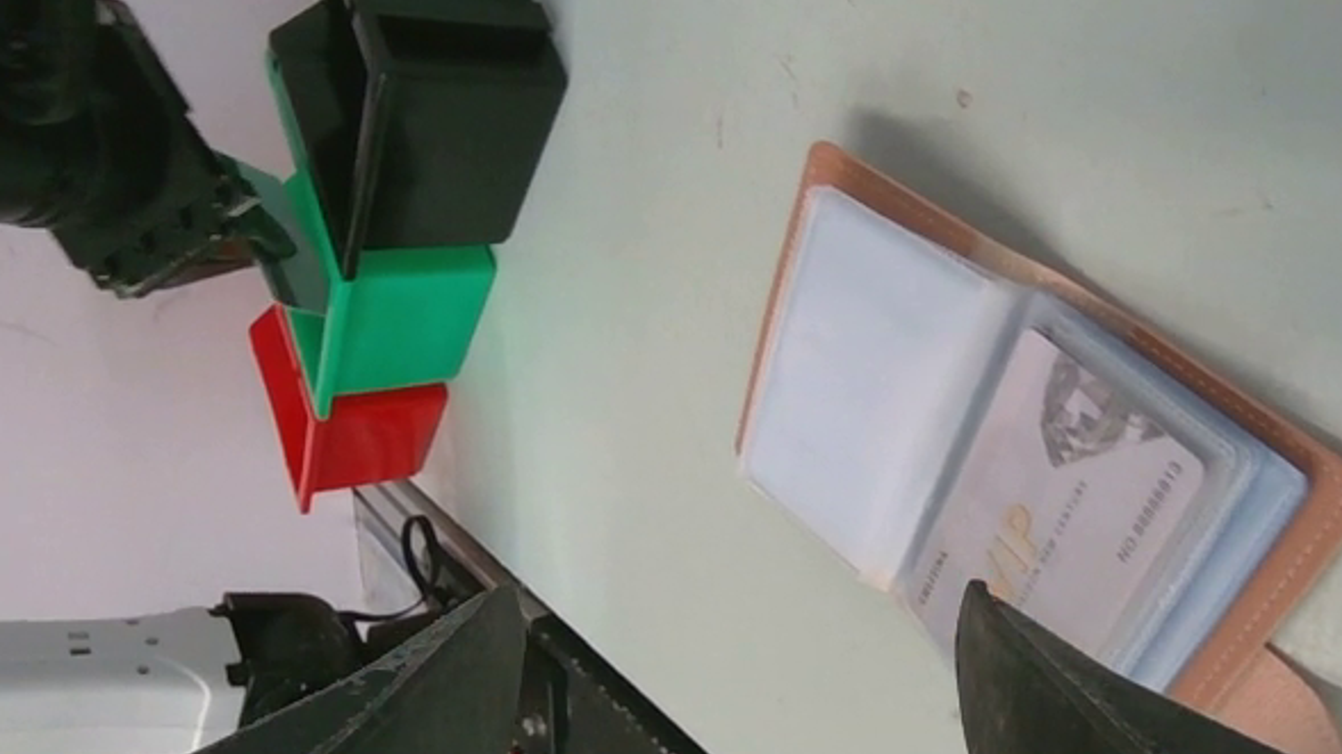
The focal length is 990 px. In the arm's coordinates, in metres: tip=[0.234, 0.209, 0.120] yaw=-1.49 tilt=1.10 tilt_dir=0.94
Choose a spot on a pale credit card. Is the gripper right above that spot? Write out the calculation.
Pale credit card: pixel (1076, 486)
Going straight down, the gripper lands at: (1126, 507)
Offset right in the picture ≈ -0.013 m
Offset up in the picture ≈ 0.002 m
Picture right, in the arm's axes = (cos(yaw), sin(yaw)) = (cos(-1.49), sin(-1.49)) = (0.081, -0.997)
Picture up, in the arm's axes = (-sin(yaw), cos(yaw)) = (0.997, 0.081)
Move = offset right × picture right + offset up × picture up = -0.013 × (0.081, -0.997) + 0.002 × (0.997, 0.081) = (0.001, 0.013) m
New position = tip + move = (0.234, 0.209) + (0.001, 0.013) = (0.235, 0.222) m
Distance to move = √(0.001² + 0.013²) = 0.013 m
Lined up (within 0.02 m)? 0.013 < 0.02, so yes
